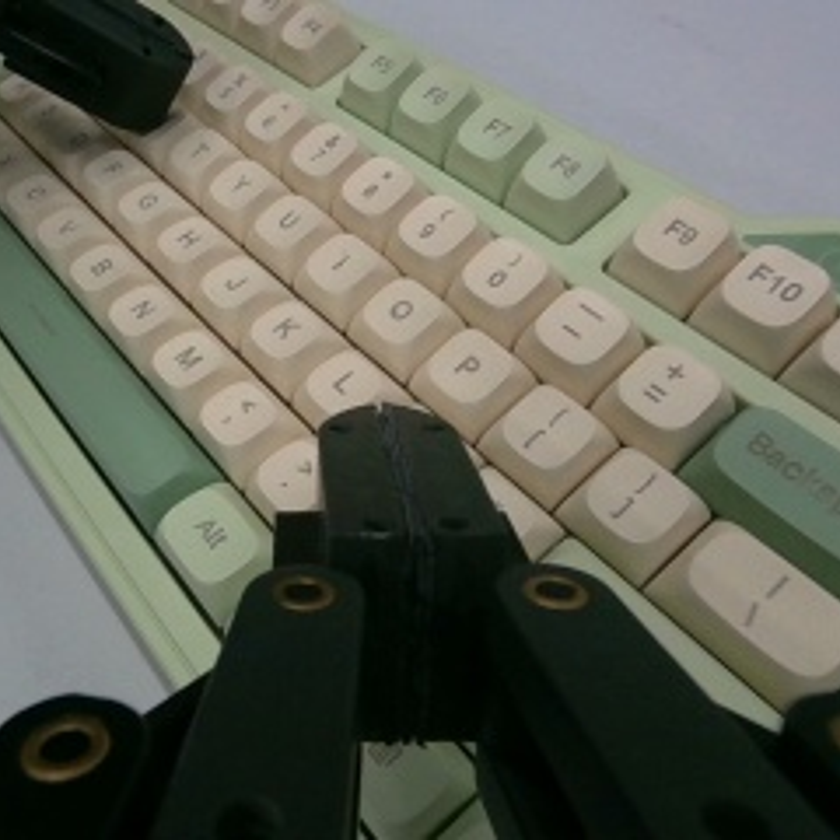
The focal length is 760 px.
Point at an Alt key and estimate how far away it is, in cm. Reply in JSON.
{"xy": [211, 526], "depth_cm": 13.6}
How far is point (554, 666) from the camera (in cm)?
6.0
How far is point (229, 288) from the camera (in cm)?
16.5
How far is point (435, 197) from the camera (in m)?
0.161
